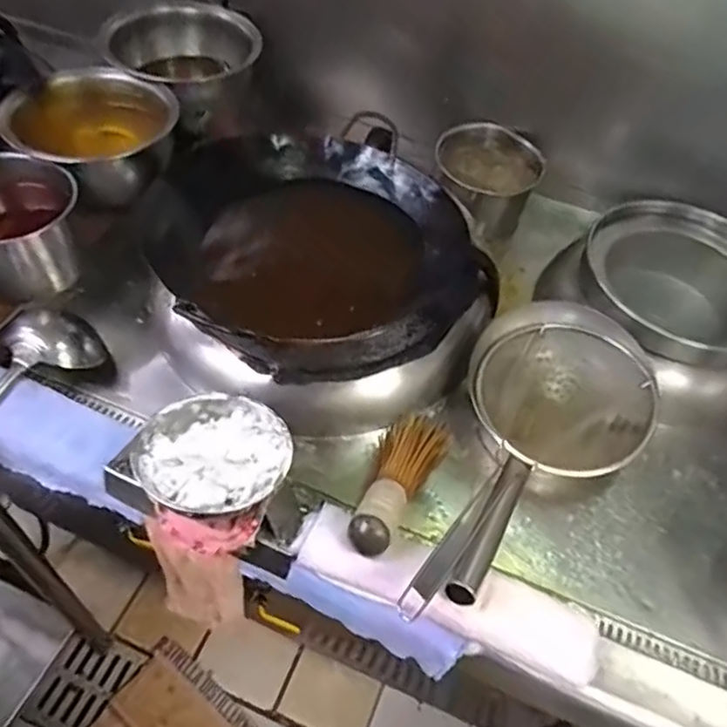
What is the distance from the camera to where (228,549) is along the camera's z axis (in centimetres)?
66.9

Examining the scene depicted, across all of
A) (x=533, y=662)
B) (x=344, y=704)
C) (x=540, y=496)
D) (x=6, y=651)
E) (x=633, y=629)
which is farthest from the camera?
(x=344, y=704)

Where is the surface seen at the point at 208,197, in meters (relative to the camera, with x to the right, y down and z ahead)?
(-0.255, -0.273, 0.982)

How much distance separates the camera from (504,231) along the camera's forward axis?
3.844 ft

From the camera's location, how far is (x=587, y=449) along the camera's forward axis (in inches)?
32.51

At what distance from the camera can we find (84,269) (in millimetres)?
1022

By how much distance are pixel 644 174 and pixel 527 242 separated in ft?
1.605

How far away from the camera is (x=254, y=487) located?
0.664 meters

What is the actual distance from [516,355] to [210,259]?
1.538ft

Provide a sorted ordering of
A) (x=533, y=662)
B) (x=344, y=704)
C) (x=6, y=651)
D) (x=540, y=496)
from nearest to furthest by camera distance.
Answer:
(x=533, y=662) → (x=540, y=496) → (x=6, y=651) → (x=344, y=704)

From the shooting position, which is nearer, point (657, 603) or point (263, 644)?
point (657, 603)

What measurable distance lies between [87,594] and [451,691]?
93.1 centimetres

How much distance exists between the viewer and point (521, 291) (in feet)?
3.492

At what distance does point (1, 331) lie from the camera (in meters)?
0.864

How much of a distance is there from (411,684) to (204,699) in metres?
0.450

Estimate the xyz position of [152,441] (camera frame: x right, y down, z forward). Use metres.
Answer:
(-0.241, 0.089, 0.684)

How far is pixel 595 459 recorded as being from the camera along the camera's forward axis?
0.828m

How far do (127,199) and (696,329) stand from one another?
99.5cm

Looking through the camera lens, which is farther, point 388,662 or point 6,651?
point 388,662

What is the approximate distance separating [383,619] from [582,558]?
0.964 feet

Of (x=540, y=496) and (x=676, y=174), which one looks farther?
(x=676, y=174)

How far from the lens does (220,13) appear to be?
1176 mm

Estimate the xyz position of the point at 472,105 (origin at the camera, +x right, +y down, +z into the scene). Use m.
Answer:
(0.276, -0.650, 1.506)
